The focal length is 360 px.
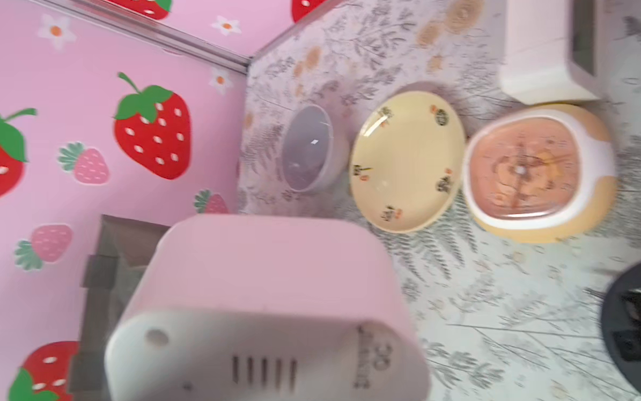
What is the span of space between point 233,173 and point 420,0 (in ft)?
1.731

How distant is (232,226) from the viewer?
7.7 cm

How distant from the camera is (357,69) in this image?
52.6 centimetres

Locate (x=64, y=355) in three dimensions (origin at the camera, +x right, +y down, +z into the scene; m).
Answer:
(-0.460, 0.259, 0.595)

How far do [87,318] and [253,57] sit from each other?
0.585 m

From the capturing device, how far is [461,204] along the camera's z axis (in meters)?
0.390

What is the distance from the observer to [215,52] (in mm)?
782

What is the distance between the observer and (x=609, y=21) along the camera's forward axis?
1.039 ft

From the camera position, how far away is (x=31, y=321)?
1.848ft

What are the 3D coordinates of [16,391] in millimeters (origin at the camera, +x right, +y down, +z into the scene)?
(-510, 299, 548)

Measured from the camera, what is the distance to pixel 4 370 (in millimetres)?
537

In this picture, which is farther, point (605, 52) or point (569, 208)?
point (605, 52)

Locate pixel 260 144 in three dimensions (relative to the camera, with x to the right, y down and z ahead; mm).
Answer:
(-125, -107, 710)

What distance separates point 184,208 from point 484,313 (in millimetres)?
596

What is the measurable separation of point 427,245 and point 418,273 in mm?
31

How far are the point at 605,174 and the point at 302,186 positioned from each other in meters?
0.307

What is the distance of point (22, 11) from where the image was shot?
55.6 cm

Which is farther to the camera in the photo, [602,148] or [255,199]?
[255,199]

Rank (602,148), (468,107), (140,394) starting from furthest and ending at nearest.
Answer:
(468,107)
(602,148)
(140,394)

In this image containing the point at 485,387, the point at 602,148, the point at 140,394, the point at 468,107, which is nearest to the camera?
the point at 140,394

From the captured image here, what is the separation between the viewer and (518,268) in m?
0.347

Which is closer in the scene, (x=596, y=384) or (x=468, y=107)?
(x=596, y=384)

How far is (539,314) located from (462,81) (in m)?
0.219
